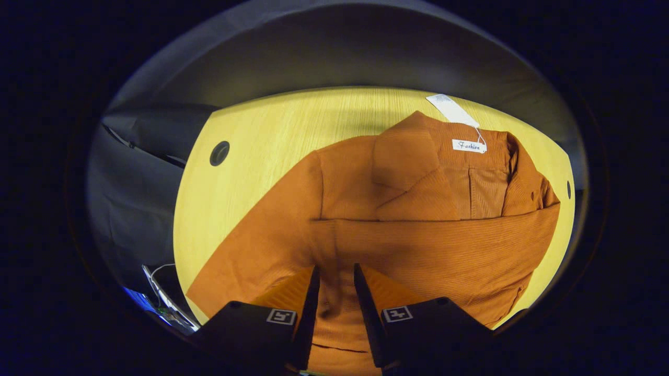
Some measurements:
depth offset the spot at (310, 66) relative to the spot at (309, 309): 3.8 inches
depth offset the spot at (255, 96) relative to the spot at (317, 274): 5.2 inches
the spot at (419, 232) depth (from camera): 5.6 inches
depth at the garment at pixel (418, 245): 5.5 inches
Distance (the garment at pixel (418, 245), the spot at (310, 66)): 11.2 inches
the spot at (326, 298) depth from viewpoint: 5.8 inches
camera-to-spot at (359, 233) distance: 6.2 inches
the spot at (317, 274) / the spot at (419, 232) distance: 4.1 inches
